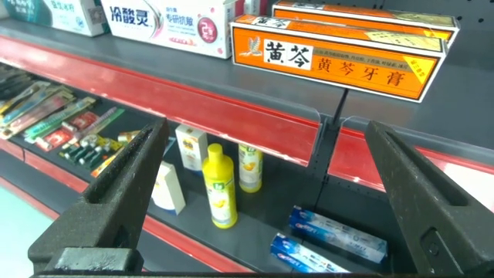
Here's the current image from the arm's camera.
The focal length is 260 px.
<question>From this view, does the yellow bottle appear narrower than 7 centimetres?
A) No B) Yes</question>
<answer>B)</answer>
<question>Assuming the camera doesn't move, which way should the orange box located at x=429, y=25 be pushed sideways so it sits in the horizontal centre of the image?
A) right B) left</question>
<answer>B)</answer>
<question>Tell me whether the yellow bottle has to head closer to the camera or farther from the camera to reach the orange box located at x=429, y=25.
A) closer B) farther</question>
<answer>A)</answer>
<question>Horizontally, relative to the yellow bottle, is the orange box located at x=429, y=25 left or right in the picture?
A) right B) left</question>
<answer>A)</answer>
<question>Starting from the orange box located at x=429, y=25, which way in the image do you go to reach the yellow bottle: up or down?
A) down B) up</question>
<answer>A)</answer>
